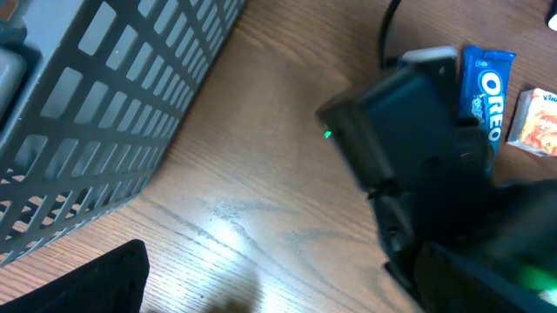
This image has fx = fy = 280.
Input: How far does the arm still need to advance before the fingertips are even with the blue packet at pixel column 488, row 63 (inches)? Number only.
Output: 12.0
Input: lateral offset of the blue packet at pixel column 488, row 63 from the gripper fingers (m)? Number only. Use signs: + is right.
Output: +0.267
